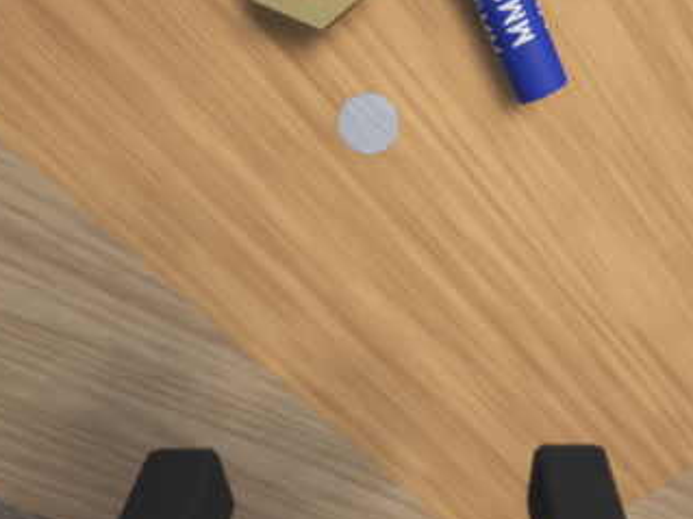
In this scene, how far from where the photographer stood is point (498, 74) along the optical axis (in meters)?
0.198

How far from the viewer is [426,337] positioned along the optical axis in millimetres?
246

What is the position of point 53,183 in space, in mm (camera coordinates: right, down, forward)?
(-111, -30, 233)

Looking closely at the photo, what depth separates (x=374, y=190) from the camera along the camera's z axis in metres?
0.220

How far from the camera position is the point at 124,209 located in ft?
0.769

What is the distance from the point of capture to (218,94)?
212 millimetres

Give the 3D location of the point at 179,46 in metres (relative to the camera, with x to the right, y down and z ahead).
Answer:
(-0.058, -0.076, 0.206)

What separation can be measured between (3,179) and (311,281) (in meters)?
0.123

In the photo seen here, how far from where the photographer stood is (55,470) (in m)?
0.294

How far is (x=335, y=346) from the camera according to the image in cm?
25.1

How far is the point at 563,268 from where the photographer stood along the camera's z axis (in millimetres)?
226

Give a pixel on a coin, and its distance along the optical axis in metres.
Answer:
(368, 122), 0.208 metres

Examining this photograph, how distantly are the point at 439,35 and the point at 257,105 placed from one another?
0.234 ft
